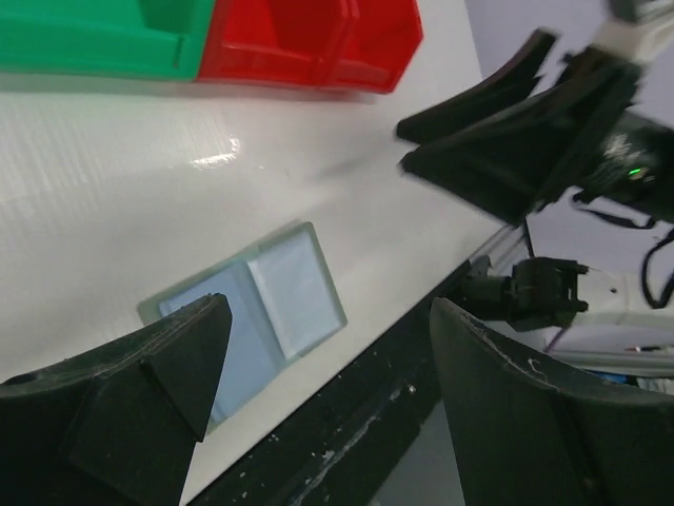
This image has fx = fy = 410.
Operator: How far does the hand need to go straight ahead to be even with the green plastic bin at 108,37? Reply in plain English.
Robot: Around 0.144 m forward.
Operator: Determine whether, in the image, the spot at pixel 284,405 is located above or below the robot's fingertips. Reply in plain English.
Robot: The spot at pixel 284,405 appears below the robot's fingertips in the image.
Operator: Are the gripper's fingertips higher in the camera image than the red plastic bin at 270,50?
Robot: No.
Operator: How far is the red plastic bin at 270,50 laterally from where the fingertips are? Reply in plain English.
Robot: From here, 0.050 m left.
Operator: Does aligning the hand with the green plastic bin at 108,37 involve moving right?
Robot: No
